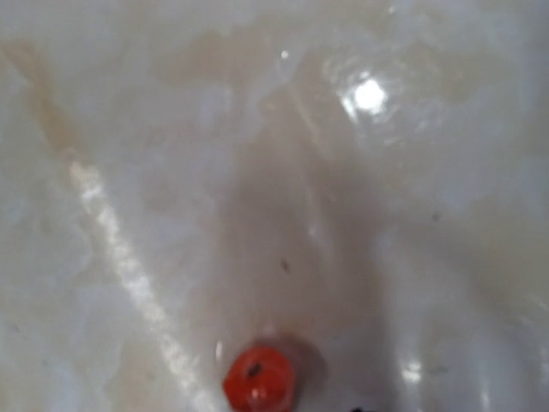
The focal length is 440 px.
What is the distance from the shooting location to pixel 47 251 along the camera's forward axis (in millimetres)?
111

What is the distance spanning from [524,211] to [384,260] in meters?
0.035

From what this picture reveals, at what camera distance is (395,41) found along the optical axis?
0.094 metres

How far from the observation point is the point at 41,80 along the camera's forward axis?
107 millimetres

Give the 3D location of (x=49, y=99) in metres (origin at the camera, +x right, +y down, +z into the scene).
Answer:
(-0.059, -0.028, 0.107)

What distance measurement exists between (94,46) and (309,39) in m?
0.055

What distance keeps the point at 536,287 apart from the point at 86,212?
0.370ft

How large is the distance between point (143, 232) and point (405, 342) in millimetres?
69

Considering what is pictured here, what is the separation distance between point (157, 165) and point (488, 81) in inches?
3.16

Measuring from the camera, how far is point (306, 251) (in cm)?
10.0

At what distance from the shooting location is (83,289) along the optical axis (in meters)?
0.110

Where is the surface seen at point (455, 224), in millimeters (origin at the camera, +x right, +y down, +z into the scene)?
(42, 4, 95)

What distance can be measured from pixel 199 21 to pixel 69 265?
0.071 metres

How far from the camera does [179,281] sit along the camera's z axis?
0.106 m

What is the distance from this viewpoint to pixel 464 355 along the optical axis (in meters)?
0.097

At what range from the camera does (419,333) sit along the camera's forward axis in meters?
0.098

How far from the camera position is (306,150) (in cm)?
9.9

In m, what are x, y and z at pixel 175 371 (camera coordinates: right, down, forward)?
(-0.025, 0.043, 0.108)
